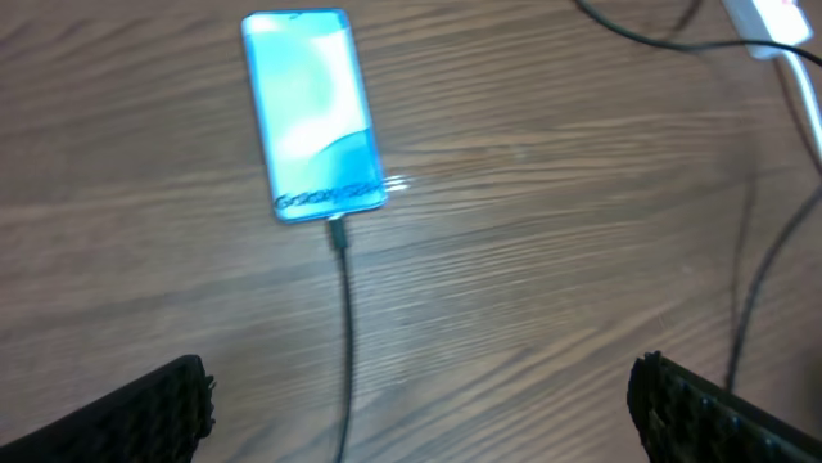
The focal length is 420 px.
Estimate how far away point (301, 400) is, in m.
0.26
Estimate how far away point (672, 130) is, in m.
0.38
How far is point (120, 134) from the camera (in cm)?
26.7
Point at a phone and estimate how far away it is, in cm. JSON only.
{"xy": [303, 66], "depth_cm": 29.8}
